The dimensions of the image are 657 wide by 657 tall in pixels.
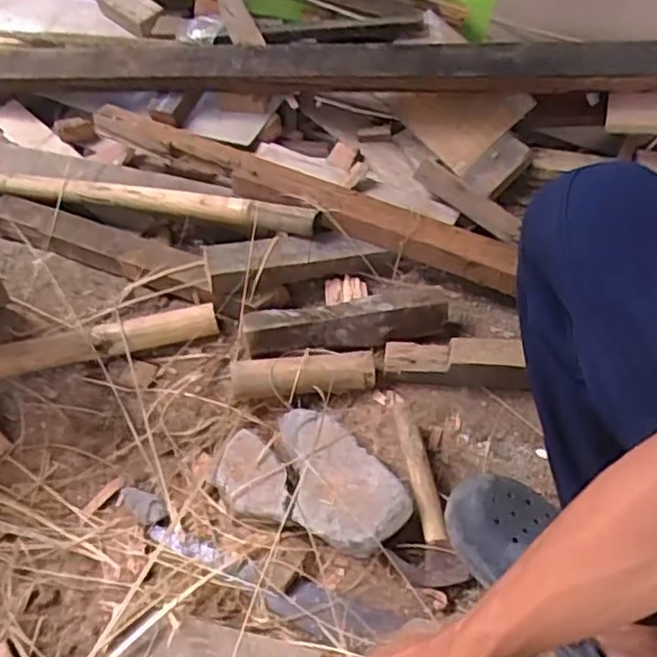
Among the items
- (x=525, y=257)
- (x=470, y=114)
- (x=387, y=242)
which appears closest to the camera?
(x=525, y=257)

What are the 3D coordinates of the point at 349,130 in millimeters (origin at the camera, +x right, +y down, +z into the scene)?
(34, -325, 1103)

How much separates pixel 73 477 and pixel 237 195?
1.496 feet

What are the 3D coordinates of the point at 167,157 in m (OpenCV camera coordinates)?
(-0.251, -0.266, 1.044)

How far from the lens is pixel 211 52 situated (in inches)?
41.73

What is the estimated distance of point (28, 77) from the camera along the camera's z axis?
111.9 centimetres

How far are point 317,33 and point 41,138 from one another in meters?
0.501

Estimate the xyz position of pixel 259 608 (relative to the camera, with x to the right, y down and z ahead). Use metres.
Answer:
(-0.076, 0.309, 0.743)

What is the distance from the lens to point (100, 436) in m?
0.897

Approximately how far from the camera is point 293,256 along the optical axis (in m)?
0.926

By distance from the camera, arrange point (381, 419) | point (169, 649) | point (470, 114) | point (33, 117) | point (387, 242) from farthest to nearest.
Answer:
1. point (33, 117)
2. point (470, 114)
3. point (387, 242)
4. point (381, 419)
5. point (169, 649)

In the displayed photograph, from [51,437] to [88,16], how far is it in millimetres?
864

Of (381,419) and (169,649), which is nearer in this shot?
(169,649)

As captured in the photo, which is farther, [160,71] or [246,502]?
[160,71]

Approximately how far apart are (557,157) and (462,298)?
318 mm

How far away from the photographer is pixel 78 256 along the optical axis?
1.052 m

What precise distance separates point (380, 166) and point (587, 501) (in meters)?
0.758

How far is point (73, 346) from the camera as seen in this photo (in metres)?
0.903

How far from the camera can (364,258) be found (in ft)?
3.136

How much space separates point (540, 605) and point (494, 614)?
1.38 inches

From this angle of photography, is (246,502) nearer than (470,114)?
Yes

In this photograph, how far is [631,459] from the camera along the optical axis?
1.274 ft

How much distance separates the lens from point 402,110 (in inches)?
41.80
